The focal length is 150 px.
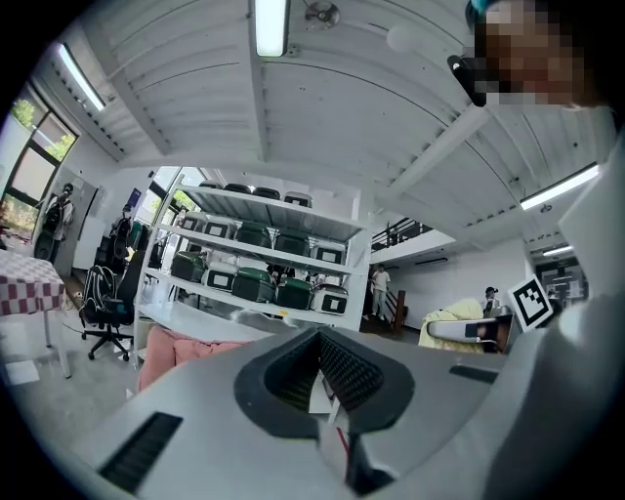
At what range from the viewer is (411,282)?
14.546ft

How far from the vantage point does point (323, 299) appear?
3.958 ft

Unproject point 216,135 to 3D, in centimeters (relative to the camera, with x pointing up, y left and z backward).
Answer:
(163.4, 137.0, -151.7)

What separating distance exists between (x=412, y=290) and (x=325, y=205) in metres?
4.173

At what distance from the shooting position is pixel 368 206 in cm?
181.5

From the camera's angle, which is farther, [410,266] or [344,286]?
[410,266]

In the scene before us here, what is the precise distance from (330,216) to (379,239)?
16.284ft

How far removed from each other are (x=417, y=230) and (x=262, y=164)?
14.507ft

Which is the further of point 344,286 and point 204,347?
point 344,286

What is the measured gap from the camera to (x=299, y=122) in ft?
4.358

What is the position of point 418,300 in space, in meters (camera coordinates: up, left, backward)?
(-1.551, -3.311, -3.994)

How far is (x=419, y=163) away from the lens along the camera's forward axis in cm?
134.4

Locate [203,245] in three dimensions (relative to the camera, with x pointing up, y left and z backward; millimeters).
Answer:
(72, 1325, -1527)

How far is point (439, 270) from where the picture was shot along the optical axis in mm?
3453

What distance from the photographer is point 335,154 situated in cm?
169.8

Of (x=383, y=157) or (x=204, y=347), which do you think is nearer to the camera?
(x=204, y=347)

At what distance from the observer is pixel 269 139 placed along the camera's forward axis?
1.581 metres

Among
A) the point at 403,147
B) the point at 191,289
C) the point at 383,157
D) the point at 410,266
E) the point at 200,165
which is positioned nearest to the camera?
the point at 191,289

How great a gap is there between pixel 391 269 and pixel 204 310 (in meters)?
6.114

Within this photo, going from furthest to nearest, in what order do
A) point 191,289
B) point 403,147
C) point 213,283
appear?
point 403,147, point 213,283, point 191,289

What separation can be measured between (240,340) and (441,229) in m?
3.349

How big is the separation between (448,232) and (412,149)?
6.102 feet

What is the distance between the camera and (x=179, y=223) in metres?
1.145
